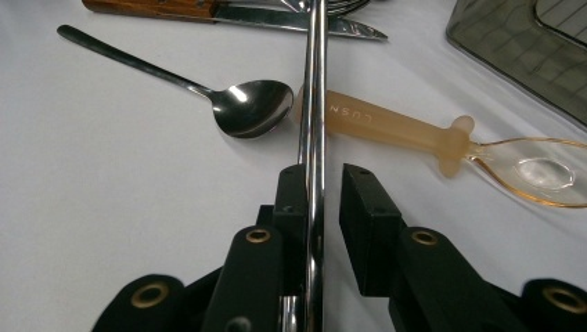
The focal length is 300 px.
> Find the depth of the spot at pixel column 129, row 151.
(A) 24.3 cm (B) 15.6 cm
B
> Give the depth of the spot at pixel column 519, row 71 relative to the camera.
(A) 20.5 cm (B) 14.5 cm
B
> From where this photo was taken, how far away is the steel chopsticks at pixel column 313, row 104?
(A) 11.7 cm (B) 7.7 cm
A
> Distance of the spot at pixel column 561, row 289 from the lens?
(A) 5.4 cm (B) 8.6 cm (C) 3.4 cm (D) 13.8 cm
A
